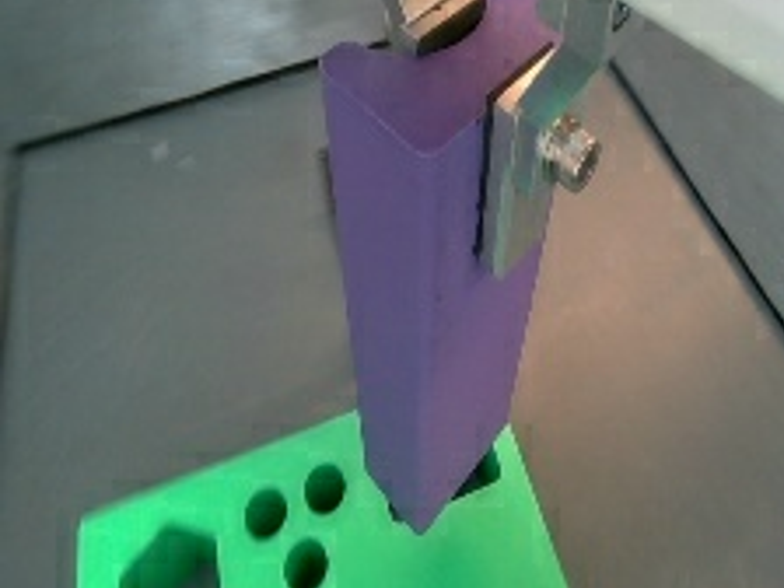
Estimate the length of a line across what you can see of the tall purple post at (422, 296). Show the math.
Physical size ~ 14.2 cm
Edges: (409, 519), (437, 54)
Size in the image = sqrt((437 - 409)**2 + (519 - 54)**2) = 466 px
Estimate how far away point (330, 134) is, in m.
0.132
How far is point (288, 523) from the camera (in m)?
0.283
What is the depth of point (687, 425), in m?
0.362
